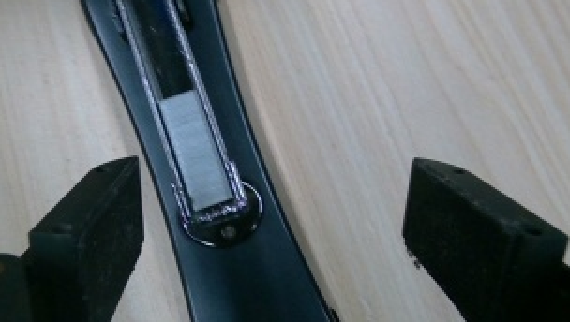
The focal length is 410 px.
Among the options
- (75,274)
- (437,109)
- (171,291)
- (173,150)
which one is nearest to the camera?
(75,274)

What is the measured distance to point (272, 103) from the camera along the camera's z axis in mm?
162

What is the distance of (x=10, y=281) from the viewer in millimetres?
59

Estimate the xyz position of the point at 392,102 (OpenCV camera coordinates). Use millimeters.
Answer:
(42, -23, 166)

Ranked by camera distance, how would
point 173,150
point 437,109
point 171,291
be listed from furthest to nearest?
point 437,109
point 171,291
point 173,150

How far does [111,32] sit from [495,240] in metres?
0.14

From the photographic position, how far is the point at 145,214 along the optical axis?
0.494 feet

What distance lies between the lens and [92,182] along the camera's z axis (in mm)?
82

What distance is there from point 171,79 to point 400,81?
9.1 centimetres

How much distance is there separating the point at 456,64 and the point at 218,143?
10.7 centimetres

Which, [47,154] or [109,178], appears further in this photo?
[47,154]

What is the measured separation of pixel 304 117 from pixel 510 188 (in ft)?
0.27

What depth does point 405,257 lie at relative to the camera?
6.12 inches

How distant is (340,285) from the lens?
0.15 meters

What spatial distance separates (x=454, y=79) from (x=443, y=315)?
0.09 m

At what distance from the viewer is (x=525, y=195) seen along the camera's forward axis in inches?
6.41

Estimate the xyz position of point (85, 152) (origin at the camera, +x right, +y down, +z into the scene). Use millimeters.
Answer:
(-79, -3, 153)

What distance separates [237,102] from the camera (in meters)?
0.14

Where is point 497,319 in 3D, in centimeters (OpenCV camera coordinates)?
(3.6, 2.7, 7.4)

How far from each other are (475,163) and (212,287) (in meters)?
0.11

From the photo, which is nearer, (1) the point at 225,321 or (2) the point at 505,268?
(2) the point at 505,268

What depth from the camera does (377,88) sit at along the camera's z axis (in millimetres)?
166
